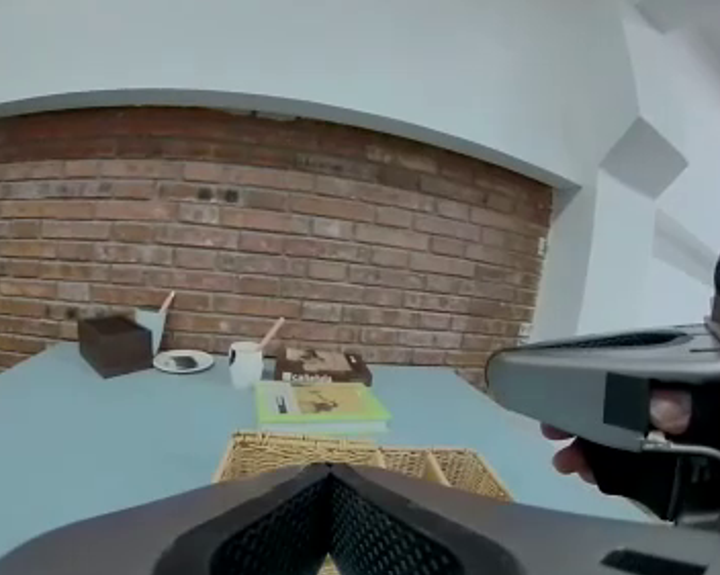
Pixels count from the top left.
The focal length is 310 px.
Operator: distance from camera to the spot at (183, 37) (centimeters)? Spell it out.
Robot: Fifty-seven centimetres.
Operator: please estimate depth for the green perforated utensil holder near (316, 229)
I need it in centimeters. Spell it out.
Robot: Not visible.
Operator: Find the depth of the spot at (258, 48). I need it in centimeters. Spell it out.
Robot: Sixty-two centimetres.
